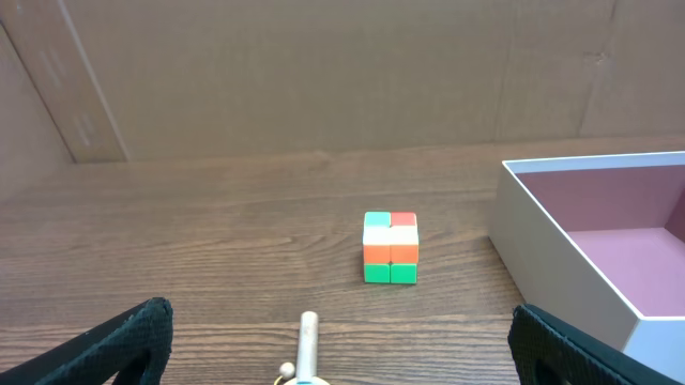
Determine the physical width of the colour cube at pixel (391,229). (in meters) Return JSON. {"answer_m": 0.048}
